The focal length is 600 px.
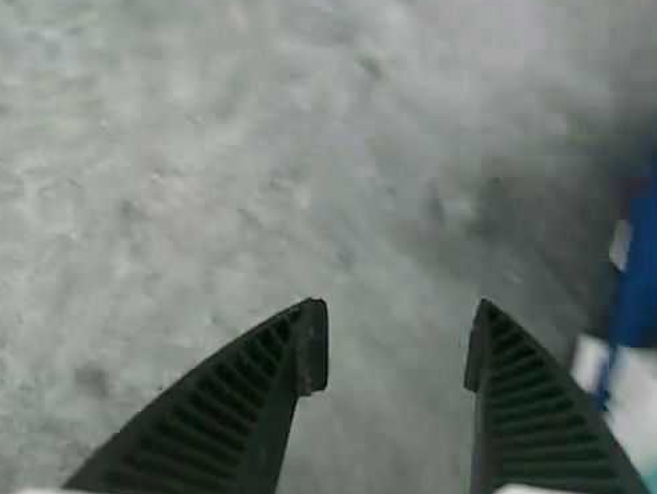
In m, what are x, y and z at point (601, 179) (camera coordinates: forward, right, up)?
(0.175, 0.082, 0.020)

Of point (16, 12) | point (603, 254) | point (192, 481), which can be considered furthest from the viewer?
point (603, 254)

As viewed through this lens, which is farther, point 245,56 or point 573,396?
point 245,56

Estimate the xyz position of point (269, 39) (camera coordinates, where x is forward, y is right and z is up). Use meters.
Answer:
(0.163, -0.016, 0.057)

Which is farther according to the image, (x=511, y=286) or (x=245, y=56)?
(x=511, y=286)

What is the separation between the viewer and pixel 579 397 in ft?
0.318

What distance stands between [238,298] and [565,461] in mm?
117

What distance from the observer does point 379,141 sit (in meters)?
0.171

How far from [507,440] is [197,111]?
0.396 ft

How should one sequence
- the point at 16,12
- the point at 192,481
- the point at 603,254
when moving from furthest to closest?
the point at 603,254 > the point at 16,12 > the point at 192,481

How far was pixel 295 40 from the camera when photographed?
6.42 inches

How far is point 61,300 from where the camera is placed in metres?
0.183

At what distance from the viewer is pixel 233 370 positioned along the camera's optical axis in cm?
10.7

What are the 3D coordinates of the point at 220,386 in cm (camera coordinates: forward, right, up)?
(10.3, -1.8, -2.3)

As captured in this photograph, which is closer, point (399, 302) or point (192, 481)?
point (192, 481)

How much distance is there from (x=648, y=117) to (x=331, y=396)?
0.128 m

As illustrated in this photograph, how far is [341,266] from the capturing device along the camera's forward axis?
7.15 inches

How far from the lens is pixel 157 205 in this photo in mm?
175

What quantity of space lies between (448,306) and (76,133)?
0.119 m

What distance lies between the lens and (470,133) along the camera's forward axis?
17.1 centimetres

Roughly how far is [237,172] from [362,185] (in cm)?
3.6

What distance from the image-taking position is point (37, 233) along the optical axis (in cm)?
17.7

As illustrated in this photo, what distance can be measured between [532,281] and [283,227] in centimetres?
7.9
